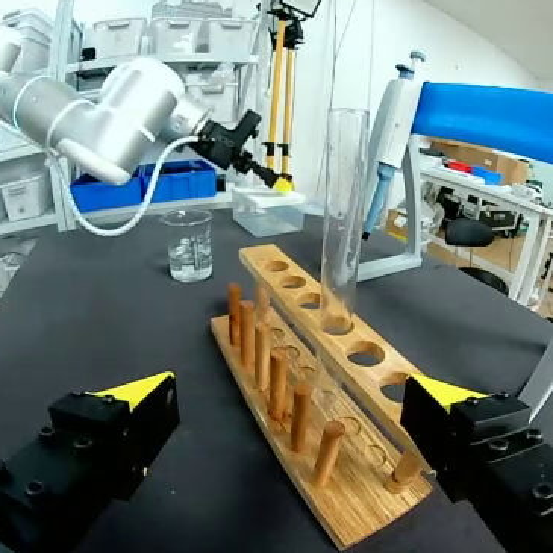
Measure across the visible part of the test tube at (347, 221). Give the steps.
True size ≈ 2.0 cm
Endpoints: (323, 220), (362, 222)
Size in pixels = √((362 - 323)² + (222 - 220)²) = 39 px
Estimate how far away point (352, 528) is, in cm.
13.0
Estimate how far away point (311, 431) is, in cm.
19.8
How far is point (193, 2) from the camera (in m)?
1.617
